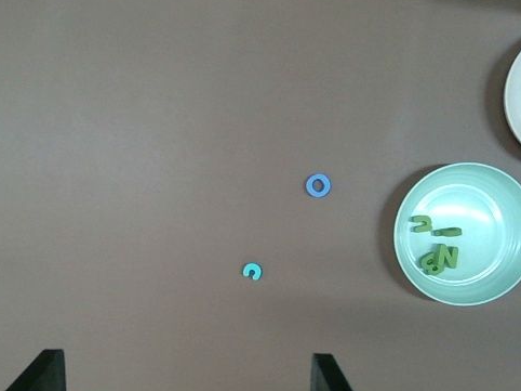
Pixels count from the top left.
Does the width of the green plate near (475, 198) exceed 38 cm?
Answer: No
